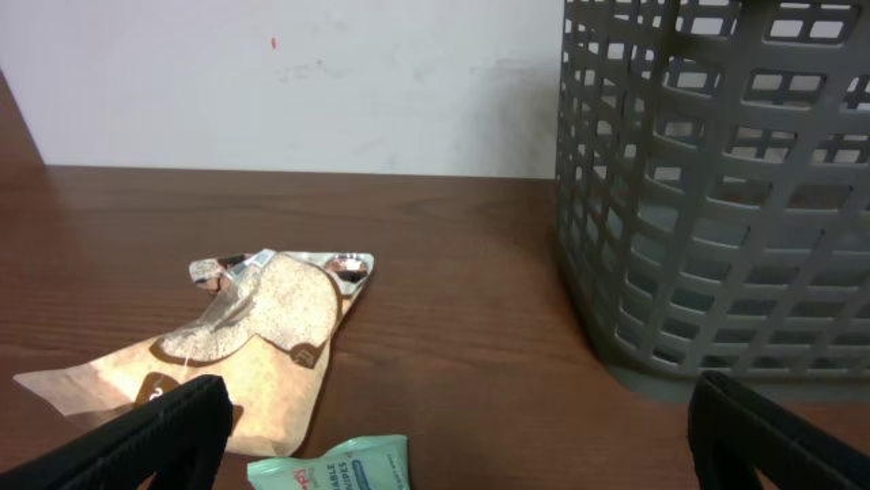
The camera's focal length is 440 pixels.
If you slide a card upward over the picture from the bottom, which of the teal wipes packet located at (363, 464) or the cream snack pouch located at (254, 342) disappears later? Answer: The cream snack pouch
If the image were mistakenly rotated a full 360 degrees, which side of centre would the cream snack pouch land on, left or right? Answer: Left
